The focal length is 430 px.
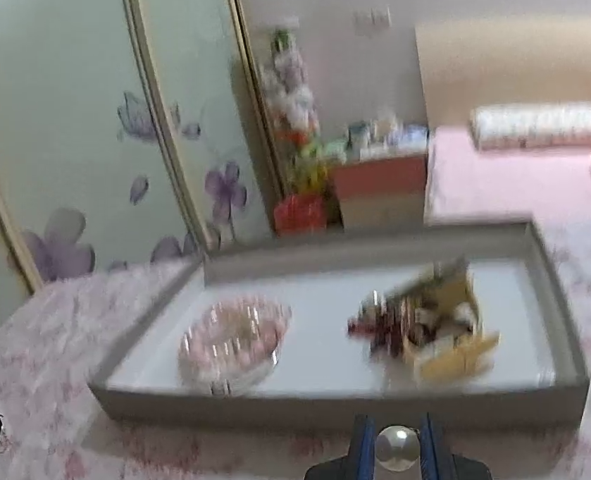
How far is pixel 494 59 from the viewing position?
6.002 ft

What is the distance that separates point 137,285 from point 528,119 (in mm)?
1744

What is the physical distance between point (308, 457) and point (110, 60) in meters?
1.548

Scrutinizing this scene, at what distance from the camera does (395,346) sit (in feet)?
0.895

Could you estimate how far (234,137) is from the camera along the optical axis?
2.131m

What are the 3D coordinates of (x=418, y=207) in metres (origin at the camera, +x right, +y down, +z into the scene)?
(0.562, -0.158, 1.969)

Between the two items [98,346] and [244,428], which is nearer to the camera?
[244,428]

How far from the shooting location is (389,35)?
2.019 m

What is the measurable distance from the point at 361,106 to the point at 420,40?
46.9 centimetres

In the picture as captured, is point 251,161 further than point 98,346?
Yes

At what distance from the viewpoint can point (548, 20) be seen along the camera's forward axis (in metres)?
1.663

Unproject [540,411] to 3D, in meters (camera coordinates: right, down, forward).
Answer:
(0.117, 0.082, 0.175)

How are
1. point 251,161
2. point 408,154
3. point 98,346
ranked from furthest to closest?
point 251,161 → point 408,154 → point 98,346

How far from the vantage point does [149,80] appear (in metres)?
1.542

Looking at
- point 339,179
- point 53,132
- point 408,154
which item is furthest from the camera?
point 339,179

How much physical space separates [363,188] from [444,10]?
1009mm

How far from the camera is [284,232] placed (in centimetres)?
215.5

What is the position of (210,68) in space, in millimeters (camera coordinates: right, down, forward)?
(-435, -824, 1954)

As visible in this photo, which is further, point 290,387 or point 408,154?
point 408,154

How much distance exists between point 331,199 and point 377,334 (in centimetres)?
193.9

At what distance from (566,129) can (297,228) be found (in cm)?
130.2

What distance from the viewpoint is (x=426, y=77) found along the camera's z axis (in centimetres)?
198.3

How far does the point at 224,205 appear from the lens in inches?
78.07
